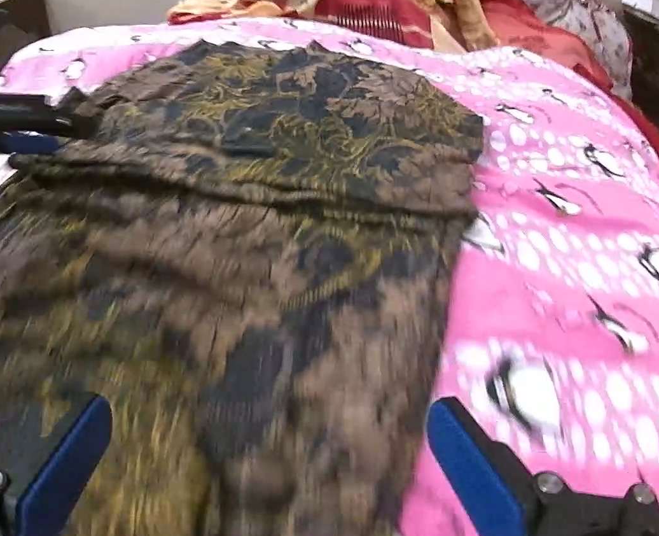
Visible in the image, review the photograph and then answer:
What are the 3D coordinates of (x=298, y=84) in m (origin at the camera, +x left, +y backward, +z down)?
(0.027, -0.368, -0.188)

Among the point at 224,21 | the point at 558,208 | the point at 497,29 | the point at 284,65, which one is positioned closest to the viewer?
the point at 558,208

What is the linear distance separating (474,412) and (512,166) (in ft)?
0.87

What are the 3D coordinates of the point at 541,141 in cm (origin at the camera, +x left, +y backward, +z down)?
(-22.3, -34.6, -13.0)

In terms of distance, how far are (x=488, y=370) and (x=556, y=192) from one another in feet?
0.72

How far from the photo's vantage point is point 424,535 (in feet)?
0.42

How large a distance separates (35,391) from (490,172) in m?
0.38

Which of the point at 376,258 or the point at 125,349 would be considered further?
the point at 376,258

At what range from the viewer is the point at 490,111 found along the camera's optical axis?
37.1cm

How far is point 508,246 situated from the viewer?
0.886 feet

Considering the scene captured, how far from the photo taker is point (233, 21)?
20.18 inches

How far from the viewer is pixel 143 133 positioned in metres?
0.33

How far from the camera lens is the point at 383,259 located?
0.23 m

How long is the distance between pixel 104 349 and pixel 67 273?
0.07 metres

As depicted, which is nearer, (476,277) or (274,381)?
(274,381)

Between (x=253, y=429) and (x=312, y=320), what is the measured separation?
6.6 centimetres

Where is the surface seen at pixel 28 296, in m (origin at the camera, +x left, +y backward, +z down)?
(0.182, -0.185, 0.016)

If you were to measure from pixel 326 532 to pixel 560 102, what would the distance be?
0.50m

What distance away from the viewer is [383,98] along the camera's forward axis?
1.170ft

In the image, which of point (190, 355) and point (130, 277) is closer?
point (190, 355)

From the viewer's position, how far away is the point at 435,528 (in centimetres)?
13.0

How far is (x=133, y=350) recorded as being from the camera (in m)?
0.17

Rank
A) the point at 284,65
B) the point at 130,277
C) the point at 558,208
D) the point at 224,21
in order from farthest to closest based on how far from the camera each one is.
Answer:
the point at 224,21
the point at 284,65
the point at 558,208
the point at 130,277
